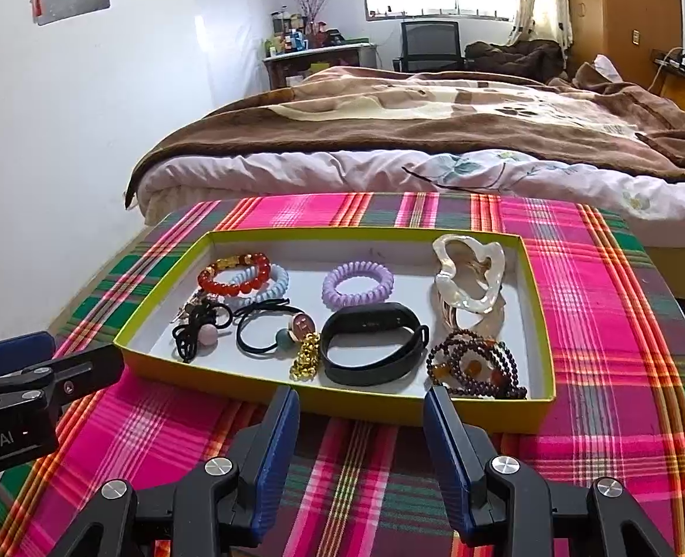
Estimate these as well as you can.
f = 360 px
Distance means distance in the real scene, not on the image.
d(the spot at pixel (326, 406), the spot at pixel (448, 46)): 2768 mm
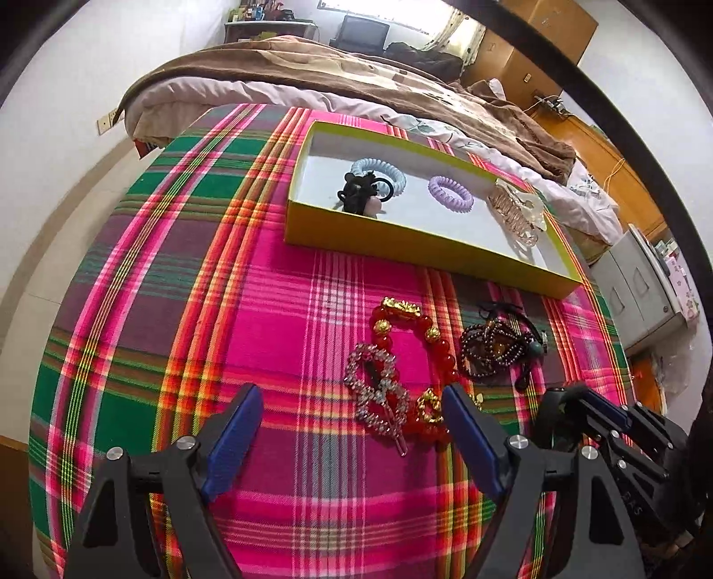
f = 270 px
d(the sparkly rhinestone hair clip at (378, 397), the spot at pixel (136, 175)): 1416 mm
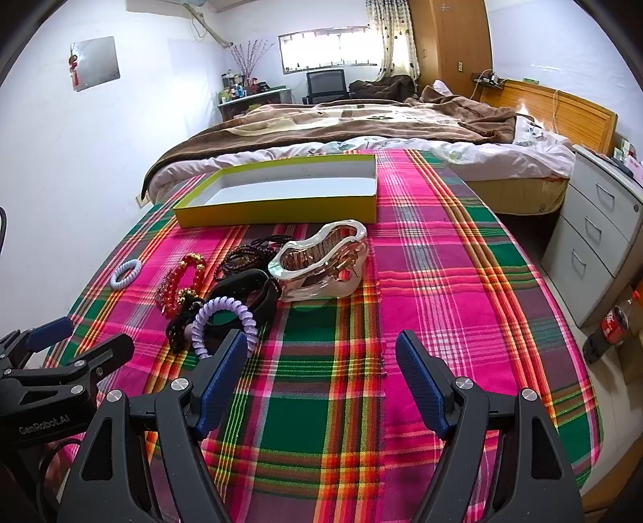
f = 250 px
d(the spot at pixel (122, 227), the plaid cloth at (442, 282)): 1691 mm
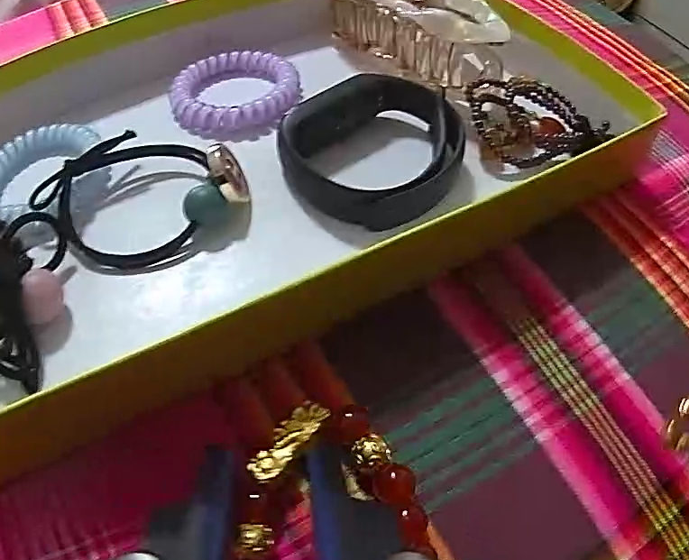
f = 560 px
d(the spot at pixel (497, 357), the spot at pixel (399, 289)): 33 mm
